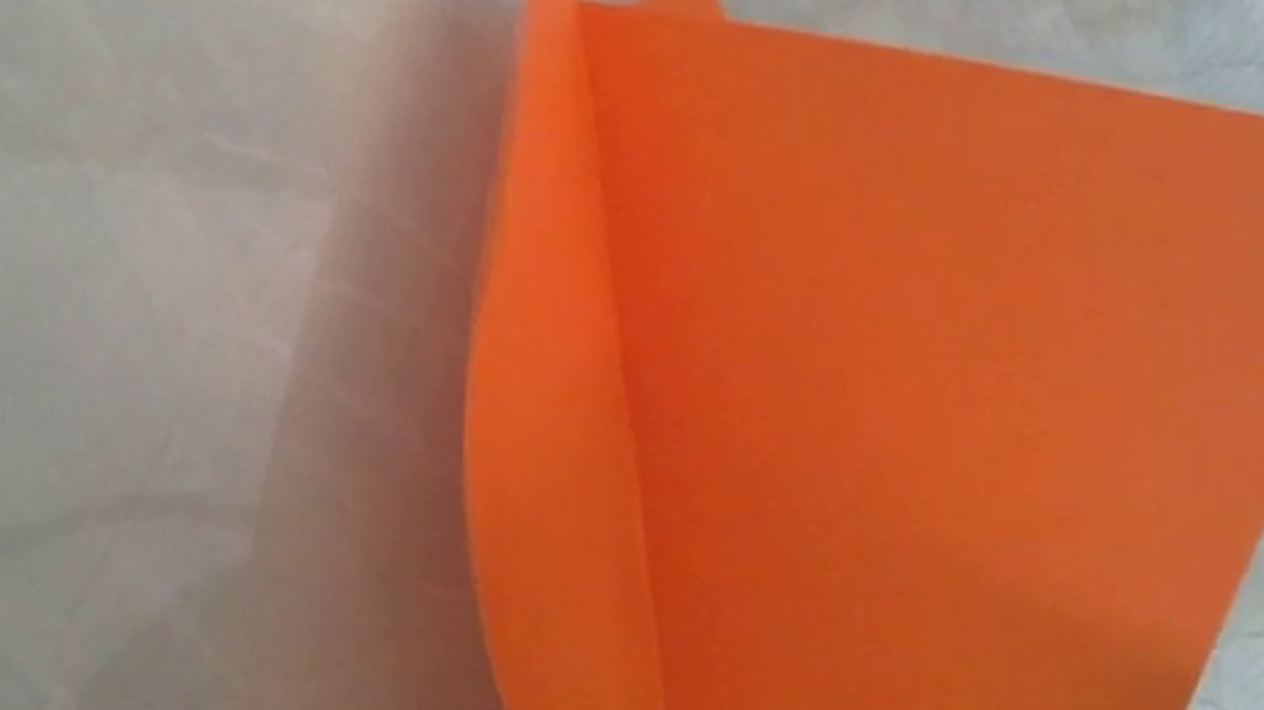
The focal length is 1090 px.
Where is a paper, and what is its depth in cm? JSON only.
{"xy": [896, 370], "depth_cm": 11.5}
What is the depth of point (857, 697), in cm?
12.0
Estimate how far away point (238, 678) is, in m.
0.10
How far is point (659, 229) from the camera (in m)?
0.12
